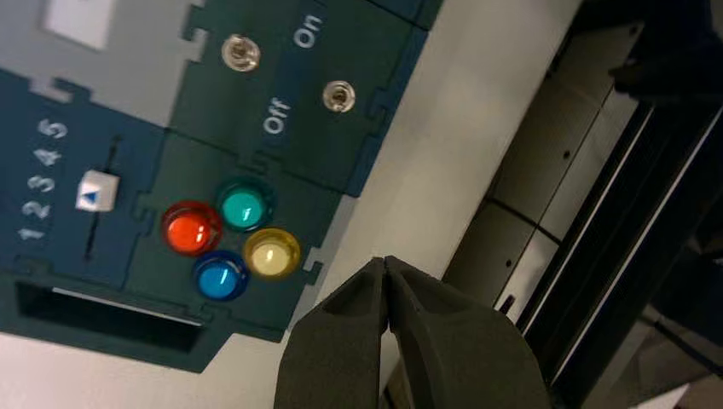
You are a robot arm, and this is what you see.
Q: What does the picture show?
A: A dark gripper is held near a panel of interlocking pieces with coloured buttons, metal switches and a numbered slider.
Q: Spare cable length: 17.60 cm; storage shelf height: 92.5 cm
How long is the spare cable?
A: The spare cable is 17.60 cm long.
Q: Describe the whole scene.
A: A panel of dark green, blue and grey interlocking pieces sits on a pale surface, with red, green, blue and yellow buttons, two metal switches marked On and Off, and a slider numbered 1 to 5. Dark gripper fingers reach in from the bottom edge. On the right, beyond the pale surface, there are light panels and dark bars in shadow.
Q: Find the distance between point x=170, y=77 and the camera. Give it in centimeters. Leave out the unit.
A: 18.8
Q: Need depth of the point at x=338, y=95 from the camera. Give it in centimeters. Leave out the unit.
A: 20.1
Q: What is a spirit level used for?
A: Checking that a surface is level
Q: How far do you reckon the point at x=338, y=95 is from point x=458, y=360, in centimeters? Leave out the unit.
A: 16.1
